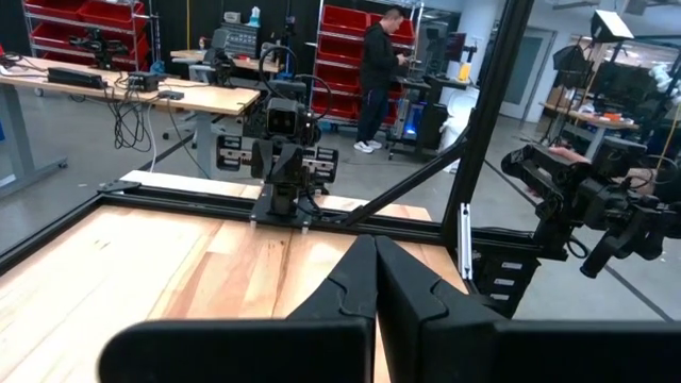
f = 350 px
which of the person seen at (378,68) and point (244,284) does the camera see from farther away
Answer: The person seen at (378,68) is further away.
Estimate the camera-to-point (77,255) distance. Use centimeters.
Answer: That's 55 centimeters.
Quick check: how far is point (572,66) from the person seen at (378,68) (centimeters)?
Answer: Roughly 282 centimeters in a straight line.
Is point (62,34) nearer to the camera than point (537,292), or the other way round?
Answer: Pretty sure it's point (537,292).
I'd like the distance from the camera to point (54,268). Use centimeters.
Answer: Looks like 51 centimeters.
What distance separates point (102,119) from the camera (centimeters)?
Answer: 387 centimeters or so.
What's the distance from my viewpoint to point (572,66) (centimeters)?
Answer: Approximately 469 centimeters.
